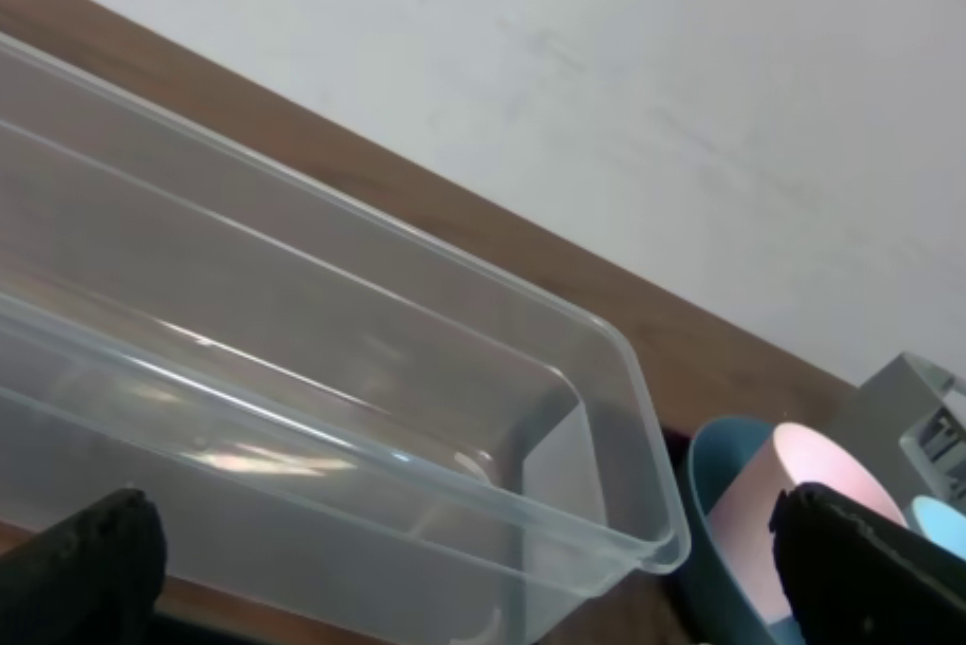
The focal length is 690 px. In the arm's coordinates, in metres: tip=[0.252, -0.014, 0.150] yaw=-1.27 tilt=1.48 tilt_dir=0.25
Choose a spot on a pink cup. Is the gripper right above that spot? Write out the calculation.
Pink cup: at (812, 466)
Where the gripper would land: below the picture
Offset right in the picture ≈ 0.254 m
Offset up in the picture ≈ 0.187 m
Picture right, in the arm's axes = (cos(yaw), sin(yaw)) = (cos(-1.27), sin(-1.27)) = (0.296, -0.955)
Picture up, in the arm's axes = (-sin(yaw), cos(yaw)) = (0.955, 0.296)
Move = offset right × picture right + offset up × picture up = 0.254 × (0.296, -0.955) + 0.187 × (0.955, 0.296) = (0.254, -0.187) m
Target = tip + move = (0.252, -0.014) + (0.254, -0.187) = (0.506, -0.201) m
Length of the move = √(0.254² + (-0.187)²) = 0.315 m
Lined up (within 0.02 m)? 0.315 ≥ 0.02, so no
